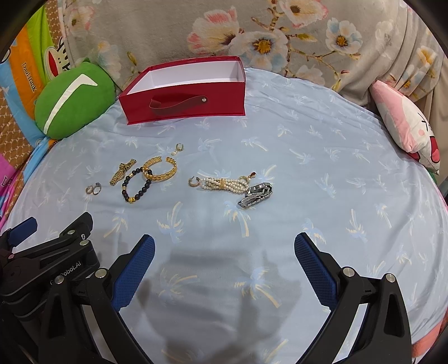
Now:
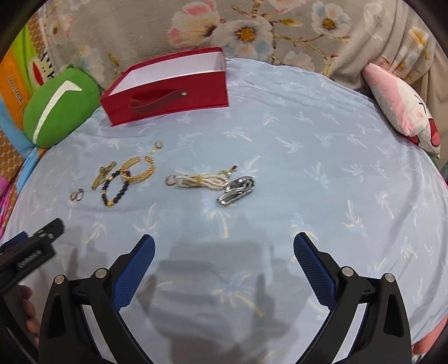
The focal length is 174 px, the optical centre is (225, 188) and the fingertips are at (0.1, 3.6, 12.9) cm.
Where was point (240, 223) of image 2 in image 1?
[259, 224]
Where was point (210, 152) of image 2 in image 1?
[229, 158]
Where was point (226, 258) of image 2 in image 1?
[247, 254]
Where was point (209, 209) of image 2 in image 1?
[231, 210]
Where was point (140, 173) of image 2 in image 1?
[163, 173]
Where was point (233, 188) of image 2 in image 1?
[253, 193]
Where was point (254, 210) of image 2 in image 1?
[271, 213]
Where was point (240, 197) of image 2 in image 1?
[259, 201]
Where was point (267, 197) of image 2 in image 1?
[282, 203]
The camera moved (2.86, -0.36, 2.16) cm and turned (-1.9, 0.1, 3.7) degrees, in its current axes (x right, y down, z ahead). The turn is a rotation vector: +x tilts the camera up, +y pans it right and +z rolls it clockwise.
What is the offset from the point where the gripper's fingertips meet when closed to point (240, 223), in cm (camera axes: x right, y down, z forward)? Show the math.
Match in image 1: (259, 224)
Lens distortion: small
Without the rotation = (259, 224) rotated by (1.9, -0.1, -3.7) degrees = (261, 216)
Shift in x = 261 - 240 = 21 px
Pixels from centre = 261 - 225 = 36 px
Depth = (focal length * move right - pixels from centre * move ahead) / shift = (174 * 2.86 - 36 * 2.16) / 21 = (497.64 - 77.76) / 21 = 419.88 / 21 = 20.0 cm
Right of the camera = (x - centre x) * depth / focal length = (240 - 225) * 20.0 / 174 = 1.7 cm
Down from the camera = (y - centre y) * depth / focal length = (223 - 188) * 20.0 / 174 = 4.0 cm
From the fingertips = (right, down, depth) - fingertips = (1.7, 4.0, 20.0) - (0.1, 3.6, 12.9) = (1.6, 0.4, 7.1) cm
Between the fingers? no
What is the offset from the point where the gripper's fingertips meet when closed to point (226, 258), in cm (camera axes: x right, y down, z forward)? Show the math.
Match in image 1: (247, 254)
Lens distortion: too large to triangulate
Depth by eye: about 17.0 cm
Right of the camera: about 0.2 cm
Down from the camera: about 7.2 cm
From the fingertips = (right, down, depth) - fingertips = (0.2, 7.2, 17.0) - (0.1, 3.6, 12.9) = (0.1, 3.6, 4.1) cm
Between the fingers? no
